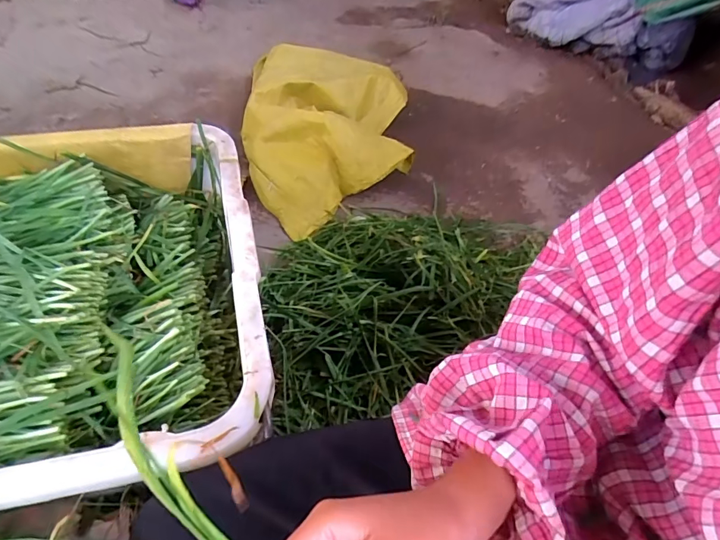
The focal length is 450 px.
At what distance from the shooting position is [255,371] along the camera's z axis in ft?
1.254

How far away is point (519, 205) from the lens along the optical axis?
1.162m

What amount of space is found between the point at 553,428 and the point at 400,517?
101 millimetres

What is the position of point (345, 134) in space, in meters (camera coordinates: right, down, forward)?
(-0.034, -0.308, 1.017)

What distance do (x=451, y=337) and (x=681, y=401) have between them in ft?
1.812

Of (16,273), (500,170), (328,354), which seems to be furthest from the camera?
(500,170)

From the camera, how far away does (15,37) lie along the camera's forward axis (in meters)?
1.406

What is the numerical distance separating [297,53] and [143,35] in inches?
27.54

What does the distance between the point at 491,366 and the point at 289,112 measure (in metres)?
0.868

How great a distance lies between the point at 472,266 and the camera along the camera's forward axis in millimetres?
904

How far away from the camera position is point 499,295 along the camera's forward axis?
859 millimetres

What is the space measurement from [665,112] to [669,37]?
1.045 ft

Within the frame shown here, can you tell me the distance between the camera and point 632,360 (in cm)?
25.8

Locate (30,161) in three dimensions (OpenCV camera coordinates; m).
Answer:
(-0.438, -0.144, 0.568)

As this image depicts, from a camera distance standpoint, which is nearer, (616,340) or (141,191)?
(616,340)

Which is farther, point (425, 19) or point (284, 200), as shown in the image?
point (425, 19)

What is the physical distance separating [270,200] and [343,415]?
528mm

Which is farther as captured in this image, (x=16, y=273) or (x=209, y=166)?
(x=209, y=166)

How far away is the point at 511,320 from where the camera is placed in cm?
32.1

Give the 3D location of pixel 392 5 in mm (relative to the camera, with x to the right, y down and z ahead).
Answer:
(124, -1040, 1768)

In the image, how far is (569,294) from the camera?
31.3 cm

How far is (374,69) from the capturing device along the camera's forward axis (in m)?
1.187

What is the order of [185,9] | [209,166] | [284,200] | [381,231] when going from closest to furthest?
[209,166] < [381,231] < [284,200] < [185,9]
